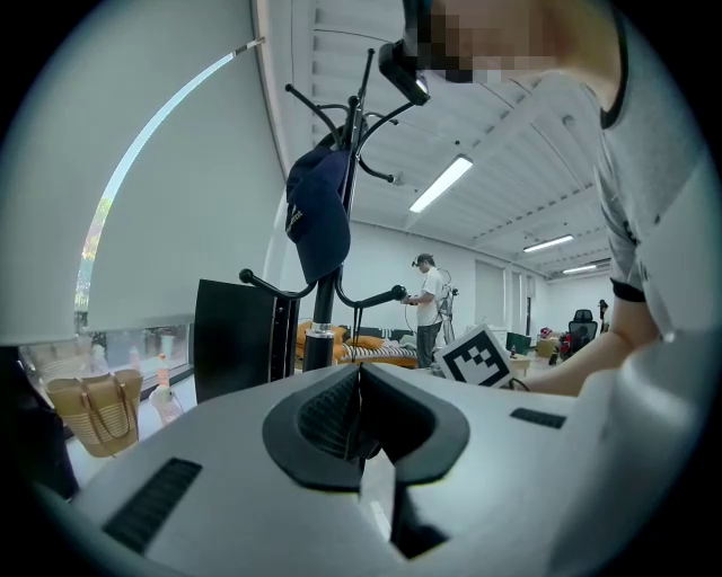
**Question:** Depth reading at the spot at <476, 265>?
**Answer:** 3.67 m or so.

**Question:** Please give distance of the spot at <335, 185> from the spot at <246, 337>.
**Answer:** They're about 0.65 m apart.

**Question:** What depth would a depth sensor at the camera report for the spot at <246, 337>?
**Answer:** Around 0.59 m.

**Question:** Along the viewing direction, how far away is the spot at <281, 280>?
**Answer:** The camera is 1.99 m from the spot at <281, 280>.

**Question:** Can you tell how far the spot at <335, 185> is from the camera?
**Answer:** Approximately 0.26 m.

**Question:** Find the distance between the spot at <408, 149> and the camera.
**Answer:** The depth is 1.68 m.

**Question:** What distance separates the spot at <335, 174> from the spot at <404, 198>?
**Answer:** roughly 2.85 m

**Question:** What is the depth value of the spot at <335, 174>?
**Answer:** Maybe 0.26 m.

